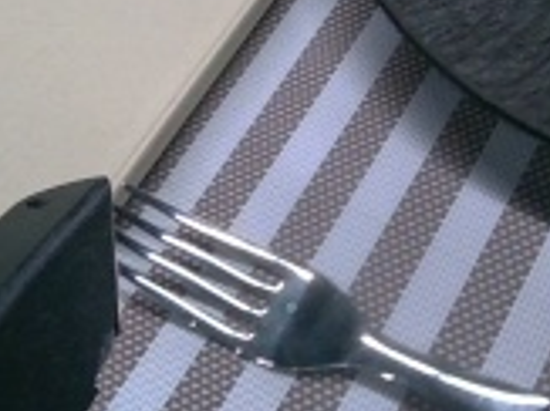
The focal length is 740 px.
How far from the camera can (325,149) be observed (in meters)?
0.187

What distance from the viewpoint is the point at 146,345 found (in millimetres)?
176

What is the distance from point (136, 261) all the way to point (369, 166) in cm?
6.2

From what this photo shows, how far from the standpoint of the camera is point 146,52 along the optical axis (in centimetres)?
21.0

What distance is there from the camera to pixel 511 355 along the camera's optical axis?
0.158 meters

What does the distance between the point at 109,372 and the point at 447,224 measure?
0.086 metres

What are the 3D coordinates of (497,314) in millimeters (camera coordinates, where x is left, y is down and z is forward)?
(-50, 24, 162)

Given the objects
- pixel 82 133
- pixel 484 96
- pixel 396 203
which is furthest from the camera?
pixel 82 133

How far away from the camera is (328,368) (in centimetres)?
16.4

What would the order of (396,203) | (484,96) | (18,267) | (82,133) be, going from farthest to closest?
(82,133)
(396,203)
(484,96)
(18,267)

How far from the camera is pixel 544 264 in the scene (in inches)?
6.44

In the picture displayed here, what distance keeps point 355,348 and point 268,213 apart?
0.133 ft

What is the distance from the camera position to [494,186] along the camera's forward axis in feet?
0.570

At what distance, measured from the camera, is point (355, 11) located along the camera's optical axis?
0.202 m

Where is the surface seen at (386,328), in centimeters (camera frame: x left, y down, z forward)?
(-2.5, 2.8, 16.5)

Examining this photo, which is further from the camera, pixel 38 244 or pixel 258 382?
pixel 258 382

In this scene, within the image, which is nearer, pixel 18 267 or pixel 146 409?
pixel 18 267

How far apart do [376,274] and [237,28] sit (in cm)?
7.6

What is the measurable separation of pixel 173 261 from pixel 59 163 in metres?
0.046

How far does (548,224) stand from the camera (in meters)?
0.167

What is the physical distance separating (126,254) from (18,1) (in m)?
0.096

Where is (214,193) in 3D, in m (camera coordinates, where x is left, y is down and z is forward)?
(0.015, -0.003, 0.188)

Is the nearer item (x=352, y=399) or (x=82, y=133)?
(x=352, y=399)
